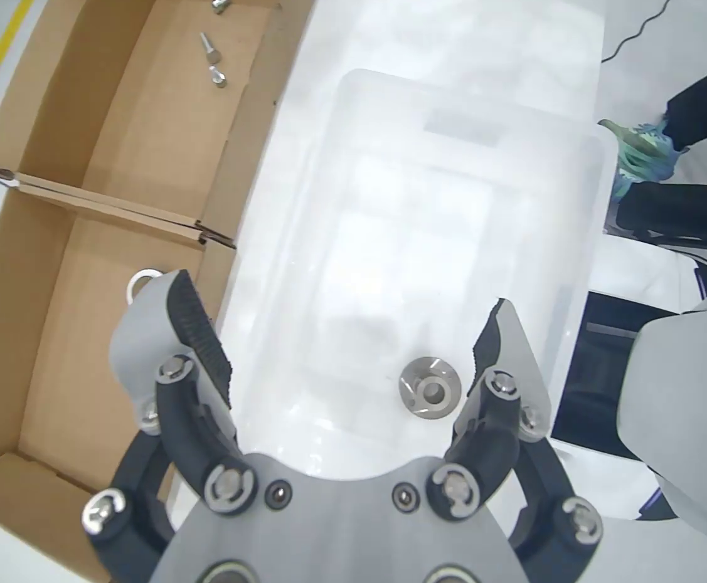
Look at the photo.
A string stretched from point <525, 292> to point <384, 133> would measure 8.2 in.
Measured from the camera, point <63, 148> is 11.3 in away.
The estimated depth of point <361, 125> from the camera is 12.0 in.
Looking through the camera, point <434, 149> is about 11.8 in away.
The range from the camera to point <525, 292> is 11.3 in.
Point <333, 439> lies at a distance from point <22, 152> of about 16.3 in.
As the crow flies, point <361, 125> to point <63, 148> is 12.6 in.
